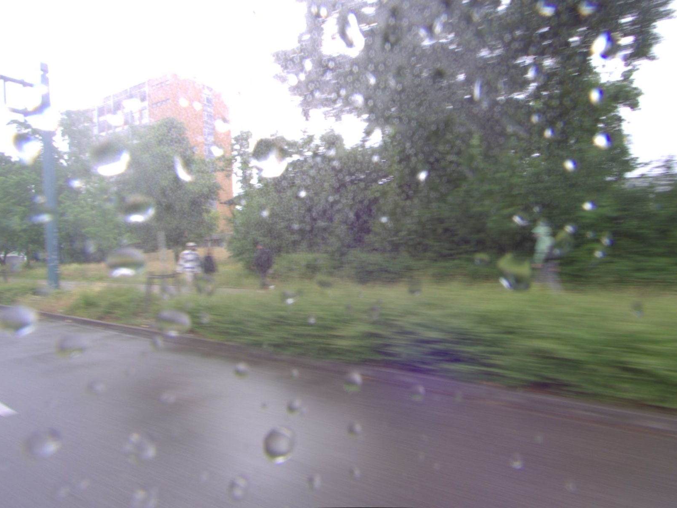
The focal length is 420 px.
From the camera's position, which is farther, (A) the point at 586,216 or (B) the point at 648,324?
(A) the point at 586,216

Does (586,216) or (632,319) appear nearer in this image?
(632,319)

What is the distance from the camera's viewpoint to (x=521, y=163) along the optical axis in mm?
10362

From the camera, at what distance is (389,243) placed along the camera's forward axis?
13552mm

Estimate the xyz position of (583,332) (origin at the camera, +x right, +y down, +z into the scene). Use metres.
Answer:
(2.33, 0.72, 3.79)

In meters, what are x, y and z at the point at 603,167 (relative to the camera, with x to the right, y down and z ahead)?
(6.75, -2.12, 10.22)

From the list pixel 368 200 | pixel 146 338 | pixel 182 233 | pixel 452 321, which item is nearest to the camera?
pixel 452 321

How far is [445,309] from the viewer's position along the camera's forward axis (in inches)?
211

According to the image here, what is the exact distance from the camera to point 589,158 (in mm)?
11095

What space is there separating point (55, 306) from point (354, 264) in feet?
28.9

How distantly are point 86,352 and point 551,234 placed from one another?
9.44 meters

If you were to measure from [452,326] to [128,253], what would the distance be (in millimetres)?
55045

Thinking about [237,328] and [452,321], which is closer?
[452,321]

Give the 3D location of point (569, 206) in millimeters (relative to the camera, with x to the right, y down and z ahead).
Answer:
(5542, -1090, 9639)

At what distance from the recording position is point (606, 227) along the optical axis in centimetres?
920

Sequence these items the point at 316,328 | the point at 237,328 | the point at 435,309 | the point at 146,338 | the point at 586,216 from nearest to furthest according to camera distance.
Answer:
the point at 435,309, the point at 316,328, the point at 237,328, the point at 146,338, the point at 586,216

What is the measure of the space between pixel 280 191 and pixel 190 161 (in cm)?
1311

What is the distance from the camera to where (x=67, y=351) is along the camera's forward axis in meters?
7.41

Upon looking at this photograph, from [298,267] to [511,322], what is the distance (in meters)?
11.3

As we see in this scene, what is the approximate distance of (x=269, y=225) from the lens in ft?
67.0

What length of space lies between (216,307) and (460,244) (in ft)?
23.9

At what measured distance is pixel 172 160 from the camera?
9893mm

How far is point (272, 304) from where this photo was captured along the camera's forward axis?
6.75 m
